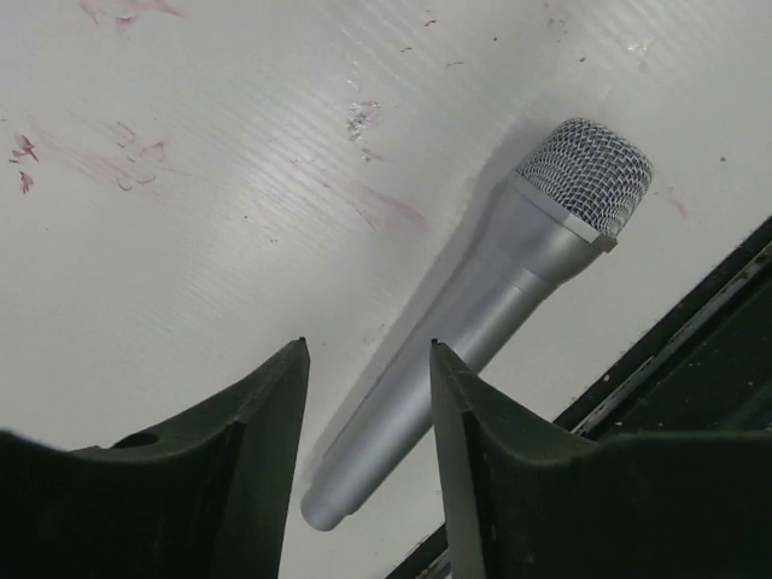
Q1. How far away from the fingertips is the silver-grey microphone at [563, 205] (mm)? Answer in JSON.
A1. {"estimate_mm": 92}

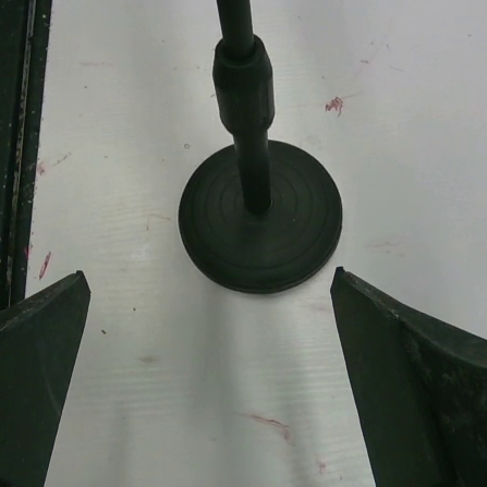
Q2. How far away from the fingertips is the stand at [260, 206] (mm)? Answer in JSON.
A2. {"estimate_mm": 135}

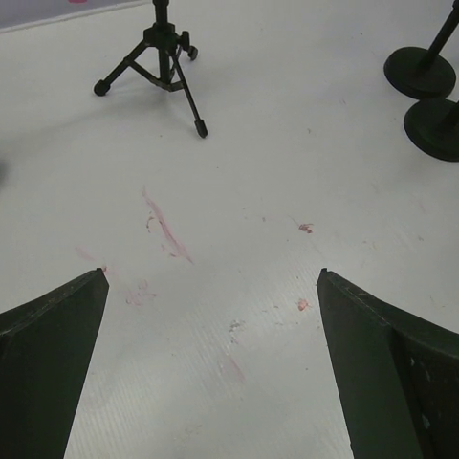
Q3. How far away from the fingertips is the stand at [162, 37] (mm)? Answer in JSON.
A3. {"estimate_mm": 382}

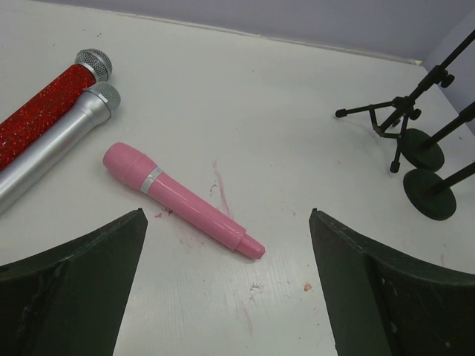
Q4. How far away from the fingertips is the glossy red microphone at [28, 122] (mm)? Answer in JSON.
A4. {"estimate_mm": 327}

